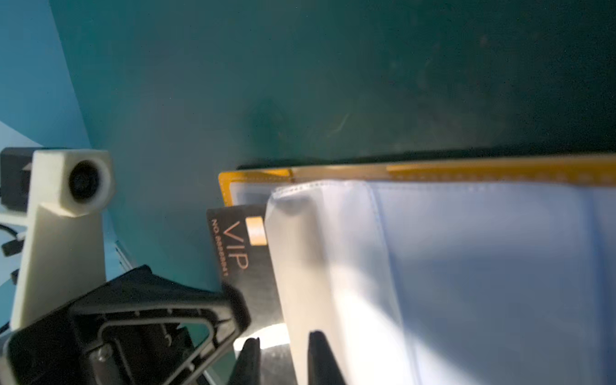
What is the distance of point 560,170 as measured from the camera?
2.67 inches

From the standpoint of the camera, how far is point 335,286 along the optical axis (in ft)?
0.39

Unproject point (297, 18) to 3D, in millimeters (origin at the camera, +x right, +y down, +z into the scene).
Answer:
(-4, -56, 102)

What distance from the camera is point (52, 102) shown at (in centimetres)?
47.4

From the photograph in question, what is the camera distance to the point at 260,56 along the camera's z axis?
4.76 inches

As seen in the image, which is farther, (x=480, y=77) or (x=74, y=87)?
(x=74, y=87)

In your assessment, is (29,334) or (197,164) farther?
(197,164)

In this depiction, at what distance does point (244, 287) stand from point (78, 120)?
559 millimetres

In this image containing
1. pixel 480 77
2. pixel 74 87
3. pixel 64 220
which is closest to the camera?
pixel 480 77

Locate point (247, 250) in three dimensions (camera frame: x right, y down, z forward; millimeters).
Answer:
(-26, 22, 129)

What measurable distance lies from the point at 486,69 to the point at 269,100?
7.8 cm

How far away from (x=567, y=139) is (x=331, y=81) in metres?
0.06

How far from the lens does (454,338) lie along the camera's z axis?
95mm

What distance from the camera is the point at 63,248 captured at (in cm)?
14.7

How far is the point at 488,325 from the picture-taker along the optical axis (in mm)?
87

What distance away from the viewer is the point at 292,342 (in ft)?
0.43

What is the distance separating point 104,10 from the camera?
0.25 m

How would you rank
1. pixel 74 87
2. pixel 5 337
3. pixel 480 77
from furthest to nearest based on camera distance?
1. pixel 74 87
2. pixel 5 337
3. pixel 480 77

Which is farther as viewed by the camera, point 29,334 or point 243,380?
point 29,334

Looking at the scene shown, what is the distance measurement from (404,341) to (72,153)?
0.16 m

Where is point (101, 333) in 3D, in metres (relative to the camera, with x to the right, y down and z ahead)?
(-0.092, 0.058, 0.131)

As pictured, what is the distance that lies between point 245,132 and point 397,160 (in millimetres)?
78

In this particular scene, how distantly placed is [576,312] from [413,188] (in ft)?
0.13
